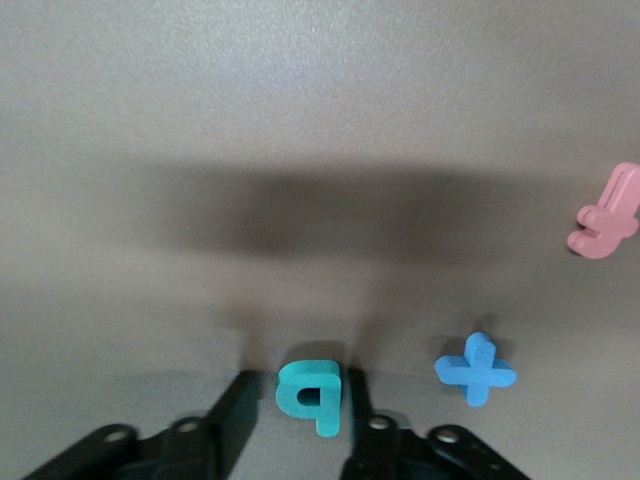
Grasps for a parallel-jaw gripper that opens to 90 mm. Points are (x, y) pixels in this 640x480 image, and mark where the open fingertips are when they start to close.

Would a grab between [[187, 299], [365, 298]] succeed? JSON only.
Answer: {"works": false, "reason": "misses"}

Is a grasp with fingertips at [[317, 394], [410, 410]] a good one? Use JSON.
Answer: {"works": false, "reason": "finger_hits_object"}

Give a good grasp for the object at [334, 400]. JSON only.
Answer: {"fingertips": [[250, 396], [365, 394]]}

